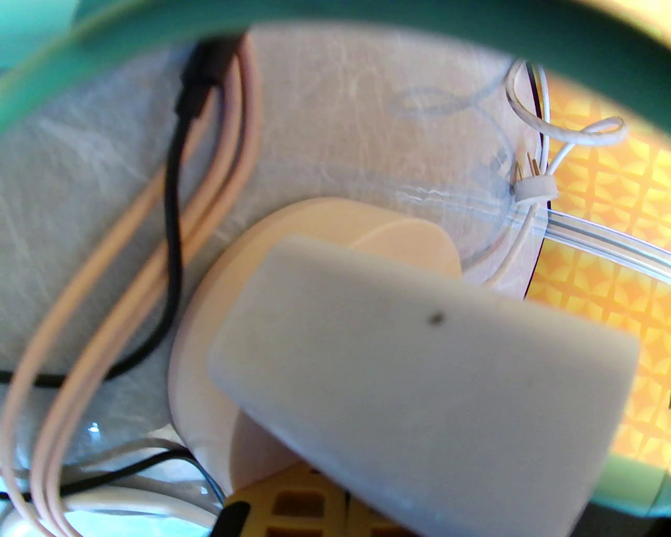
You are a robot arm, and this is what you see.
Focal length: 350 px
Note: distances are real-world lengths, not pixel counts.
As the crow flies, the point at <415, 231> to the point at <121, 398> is 8.3 centimetres.
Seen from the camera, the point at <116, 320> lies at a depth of 5.8 centimetres.
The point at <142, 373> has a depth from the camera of 7.1 centimetres.
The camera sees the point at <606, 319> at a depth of 39.8 centimetres.
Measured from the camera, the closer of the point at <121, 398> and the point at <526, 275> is the point at <121, 398>.
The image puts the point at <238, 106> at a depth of 6.8 centimetres.
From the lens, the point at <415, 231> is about 8.6 centimetres away.
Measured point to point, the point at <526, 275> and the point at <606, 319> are 18.4 centimetres apart.
